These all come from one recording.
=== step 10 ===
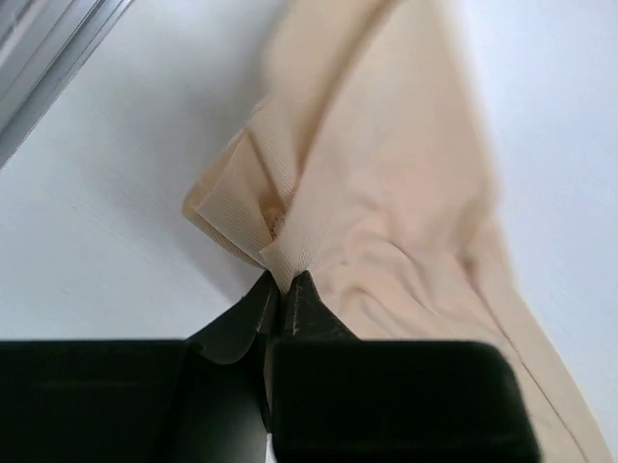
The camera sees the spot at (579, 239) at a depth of 302 mm.
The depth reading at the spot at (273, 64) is 221 mm.
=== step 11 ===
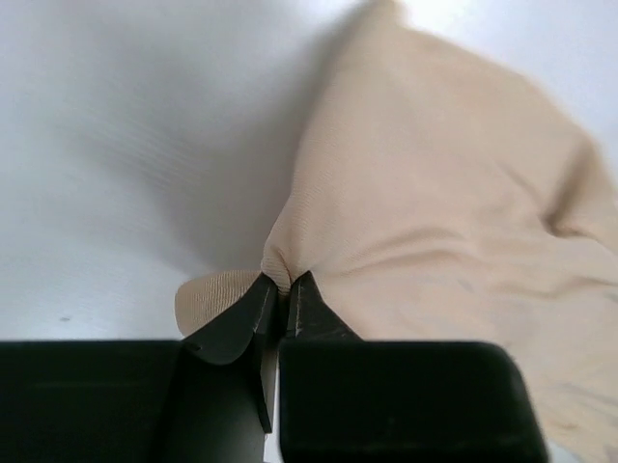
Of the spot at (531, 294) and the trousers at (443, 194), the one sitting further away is the spot at (531, 294).
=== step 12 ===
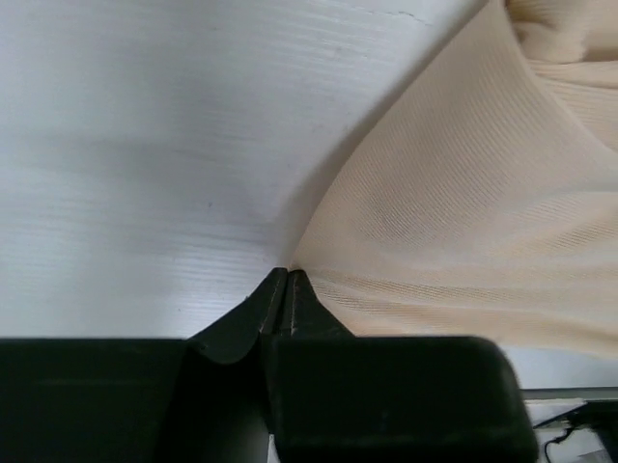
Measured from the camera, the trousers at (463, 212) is 132 mm away.
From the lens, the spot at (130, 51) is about 96 mm away.
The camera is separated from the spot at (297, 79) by 106 mm.
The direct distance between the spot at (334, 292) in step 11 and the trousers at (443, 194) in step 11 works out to 92 mm.
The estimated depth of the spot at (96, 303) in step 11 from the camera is 255 mm.
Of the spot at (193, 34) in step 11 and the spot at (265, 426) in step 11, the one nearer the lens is the spot at (265, 426) in step 11.
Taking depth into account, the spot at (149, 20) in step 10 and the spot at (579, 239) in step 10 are 345 mm apart.
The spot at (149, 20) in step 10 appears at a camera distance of 209 mm.
